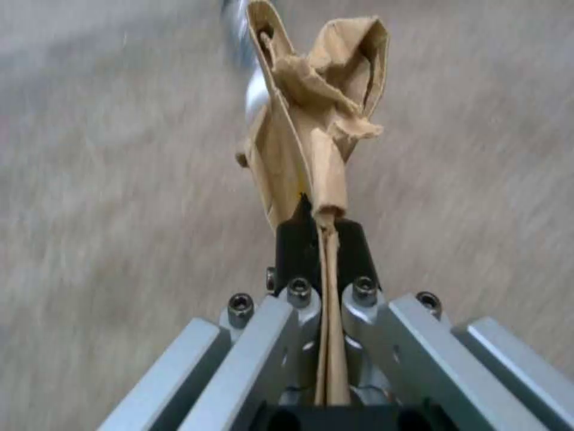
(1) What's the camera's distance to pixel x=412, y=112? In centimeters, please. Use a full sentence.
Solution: Pixel x=412, y=112 appears at a camera distance of 25.1cm.
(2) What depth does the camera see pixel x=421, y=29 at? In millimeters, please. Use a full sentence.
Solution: From where the picture was taken, pixel x=421, y=29 is about 314mm away.
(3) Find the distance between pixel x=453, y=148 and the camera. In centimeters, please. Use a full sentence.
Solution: The camera is separated from pixel x=453, y=148 by 22.9cm.
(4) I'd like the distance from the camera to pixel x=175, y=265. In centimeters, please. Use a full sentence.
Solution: Pixel x=175, y=265 lies at roughly 19.2cm from the camera.
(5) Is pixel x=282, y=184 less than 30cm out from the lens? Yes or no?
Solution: yes
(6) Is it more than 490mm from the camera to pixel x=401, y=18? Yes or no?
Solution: no
